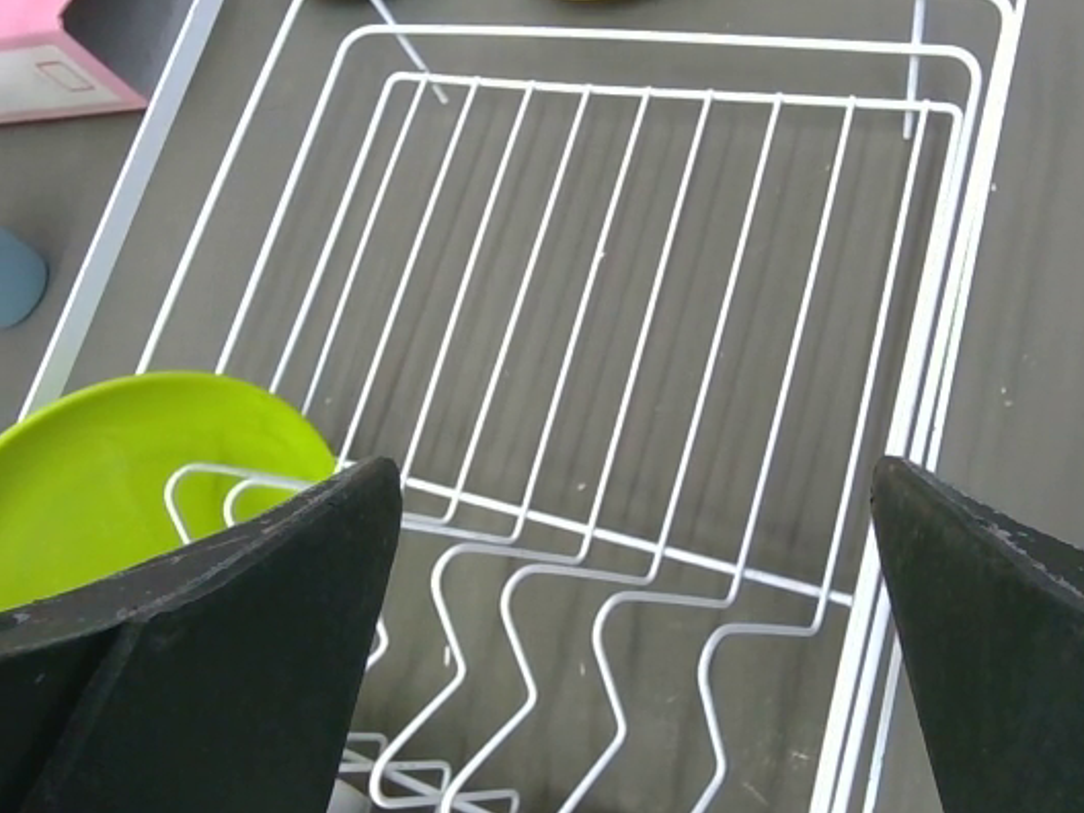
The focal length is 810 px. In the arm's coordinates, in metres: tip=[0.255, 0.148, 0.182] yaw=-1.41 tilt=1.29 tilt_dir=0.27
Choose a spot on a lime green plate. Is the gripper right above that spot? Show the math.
Lime green plate: pixel (87, 469)
Spot straight below the gripper: (800, 584)
Offset right in the picture: about -0.225 m
Offset up in the picture: about 0.033 m
Picture right, in the arm's axes = (cos(yaw), sin(yaw)) = (cos(-1.41), sin(-1.41)) = (0.160, -0.987)
Picture up, in the arm's axes = (-sin(yaw), cos(yaw)) = (0.987, 0.160)
Move = offset right * picture right + offset up * picture up = -0.225 * (0.160, -0.987) + 0.033 * (0.987, 0.160) = (-0.003, 0.227) m
Goal = tip + move = (0.255, 0.148) + (-0.003, 0.227) = (0.252, 0.375) m
Length of the move = sqrt((-0.003)^2 + 0.227^2) = 0.227 m
Lined up (within 0.02 m)? 0.227 >= 0.02, so no
